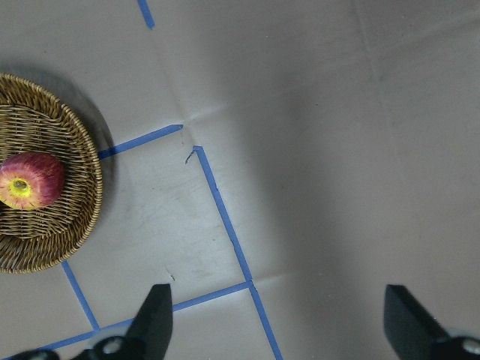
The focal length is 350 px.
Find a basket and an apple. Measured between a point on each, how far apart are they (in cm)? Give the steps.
Basket: pixel (75, 226), depth ≈ 45.7 cm
Apple: pixel (30, 181), depth ≈ 39.3 cm
Offset across the image ≈ 6.2 cm
Depth offset = 45.7 − 39.3 = 6.4 cm
Distance = √(offset across the image² + depth offset²) = √(6.2² + 6.4²) = 8.9 cm
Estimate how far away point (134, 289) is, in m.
0.494
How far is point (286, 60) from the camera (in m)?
0.421
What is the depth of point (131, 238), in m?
0.477
